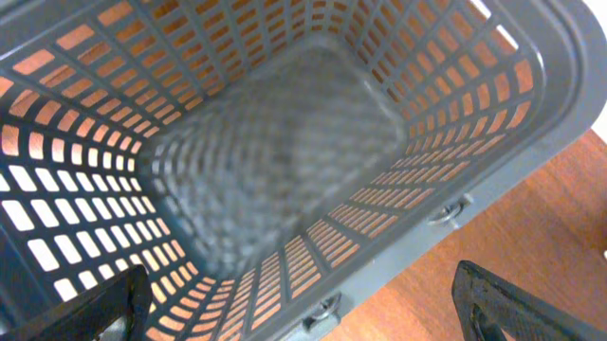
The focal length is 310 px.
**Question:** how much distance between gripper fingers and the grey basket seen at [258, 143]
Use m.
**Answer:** around 0.369 metres

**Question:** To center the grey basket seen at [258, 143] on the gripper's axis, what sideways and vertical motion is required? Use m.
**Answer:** left by 0.068 metres, down by 0.090 metres

